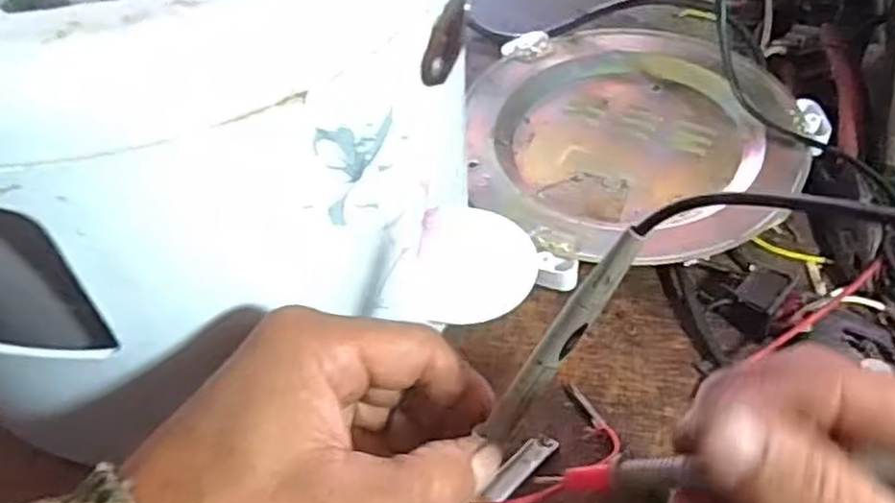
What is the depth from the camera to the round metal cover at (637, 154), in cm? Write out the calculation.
Opposite edges: (467, 154), (813, 154)
Actual size across the line of sight ≈ 21.3 cm
Apparent size = 813 − 467 = 346 px
Focal length ≈ 770 px
Depth = focal length × actual size ÷ apparent size = 770 × 21.3 ÷ 346 = 47.4 cm
